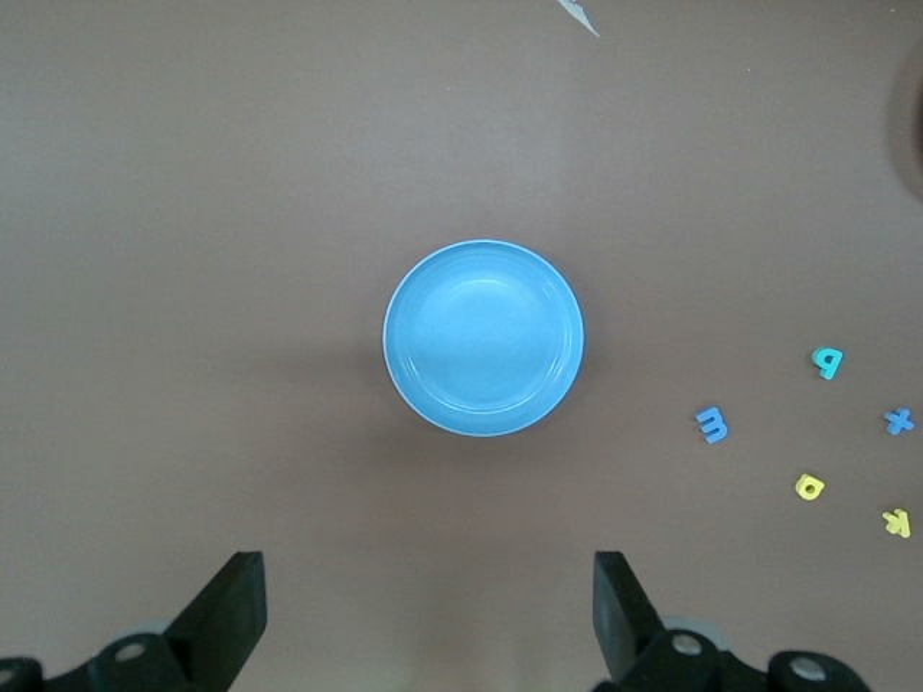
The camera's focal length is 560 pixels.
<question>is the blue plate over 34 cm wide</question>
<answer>No.</answer>
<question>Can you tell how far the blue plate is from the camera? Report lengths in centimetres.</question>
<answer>About 57.0 cm from the camera.</answer>
